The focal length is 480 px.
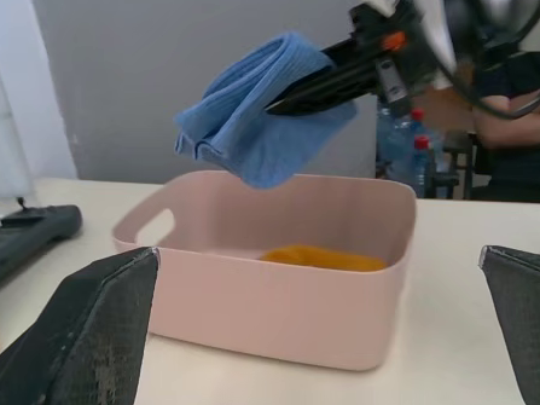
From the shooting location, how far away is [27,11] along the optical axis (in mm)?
775

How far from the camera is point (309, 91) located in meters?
0.300

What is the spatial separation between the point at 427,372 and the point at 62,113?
2.492 feet

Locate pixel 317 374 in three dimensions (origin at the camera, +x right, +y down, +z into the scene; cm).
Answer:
(3.4, 12.7, 34.9)

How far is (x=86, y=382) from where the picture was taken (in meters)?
0.064

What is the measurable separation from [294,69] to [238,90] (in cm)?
3.6

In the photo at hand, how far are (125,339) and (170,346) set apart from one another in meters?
0.333

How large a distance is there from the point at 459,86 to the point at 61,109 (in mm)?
750

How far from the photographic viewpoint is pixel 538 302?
7.9 centimetres

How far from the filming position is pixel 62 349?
0.199 feet

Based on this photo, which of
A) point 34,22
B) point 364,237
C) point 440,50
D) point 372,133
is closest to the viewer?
point 440,50

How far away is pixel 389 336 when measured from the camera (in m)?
0.349

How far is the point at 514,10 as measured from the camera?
0.909ft

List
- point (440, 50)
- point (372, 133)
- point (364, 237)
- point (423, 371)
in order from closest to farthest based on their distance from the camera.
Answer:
point (440, 50) < point (423, 371) < point (364, 237) < point (372, 133)

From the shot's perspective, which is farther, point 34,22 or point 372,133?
point 34,22

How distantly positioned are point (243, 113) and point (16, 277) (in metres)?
0.370

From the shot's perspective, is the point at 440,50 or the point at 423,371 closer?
the point at 440,50

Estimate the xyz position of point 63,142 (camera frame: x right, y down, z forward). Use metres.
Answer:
(-0.375, -0.109, 0.863)

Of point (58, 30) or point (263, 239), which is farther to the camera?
point (58, 30)

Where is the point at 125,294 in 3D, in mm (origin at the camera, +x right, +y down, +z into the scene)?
(-24, 15, 79)

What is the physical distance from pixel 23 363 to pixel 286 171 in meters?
0.274

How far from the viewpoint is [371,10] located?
0.277 meters

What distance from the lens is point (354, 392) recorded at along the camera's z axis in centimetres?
33.1
